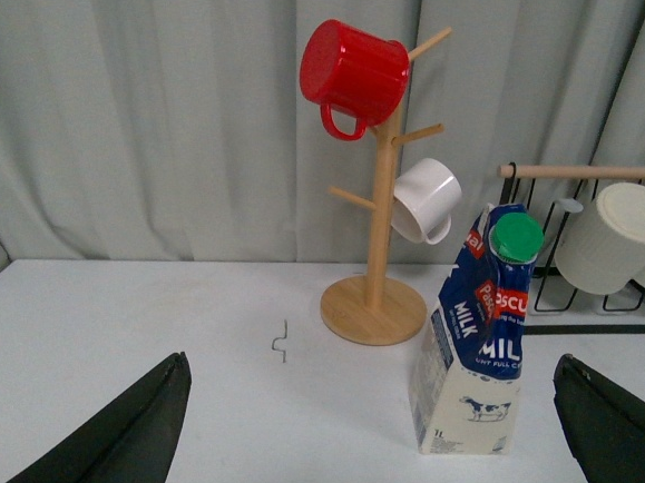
1. Relative to the wooden mug tree at pixel x=373, y=309, does the red mug at pixel x=353, y=74 belong to the foreground or the background of the shot?
The foreground
2. To make the wooden mug tree at pixel x=373, y=309 as far from the camera as the red mug at pixel x=353, y=74, which way would the wooden mug tree at pixel x=373, y=309 need to move, toward the camera or away from the camera?
Toward the camera
